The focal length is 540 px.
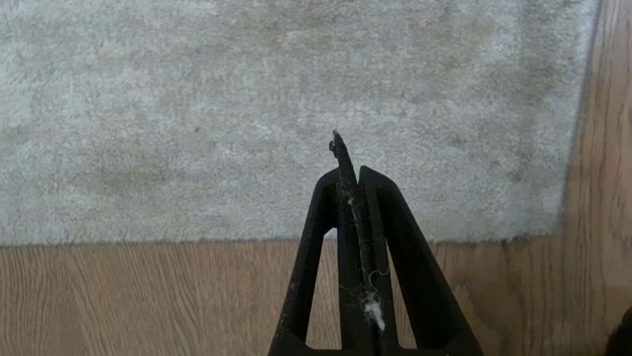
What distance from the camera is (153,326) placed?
1.836 feet

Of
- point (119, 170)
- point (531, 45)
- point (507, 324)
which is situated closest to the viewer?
point (531, 45)

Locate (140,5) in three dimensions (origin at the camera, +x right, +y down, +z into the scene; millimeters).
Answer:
(-146, -142, 453)

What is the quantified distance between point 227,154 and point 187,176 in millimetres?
44

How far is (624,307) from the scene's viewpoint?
0.549 m

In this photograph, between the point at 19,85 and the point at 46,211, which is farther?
the point at 46,211

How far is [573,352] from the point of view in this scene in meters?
0.568

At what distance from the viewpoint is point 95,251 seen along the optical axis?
0.532 meters

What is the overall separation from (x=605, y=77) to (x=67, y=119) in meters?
0.478

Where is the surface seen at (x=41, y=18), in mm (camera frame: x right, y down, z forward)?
(-231, -134, 456)

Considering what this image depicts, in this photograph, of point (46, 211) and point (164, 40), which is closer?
point (164, 40)

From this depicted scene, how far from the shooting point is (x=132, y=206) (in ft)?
1.668

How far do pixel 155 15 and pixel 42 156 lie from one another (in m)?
0.171

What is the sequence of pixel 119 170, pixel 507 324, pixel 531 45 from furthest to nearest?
pixel 507 324 → pixel 119 170 → pixel 531 45

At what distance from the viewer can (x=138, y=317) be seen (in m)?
0.556

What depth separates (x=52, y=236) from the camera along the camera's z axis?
52.1 centimetres

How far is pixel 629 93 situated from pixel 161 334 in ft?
1.674

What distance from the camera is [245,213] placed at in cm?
50.9

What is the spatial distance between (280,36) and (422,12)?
119mm

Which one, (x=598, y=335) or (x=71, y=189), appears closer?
(x=71, y=189)

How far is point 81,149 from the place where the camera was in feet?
1.616

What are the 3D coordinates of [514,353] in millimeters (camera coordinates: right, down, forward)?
(214, 189, 570)

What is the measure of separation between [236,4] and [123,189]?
19.9cm
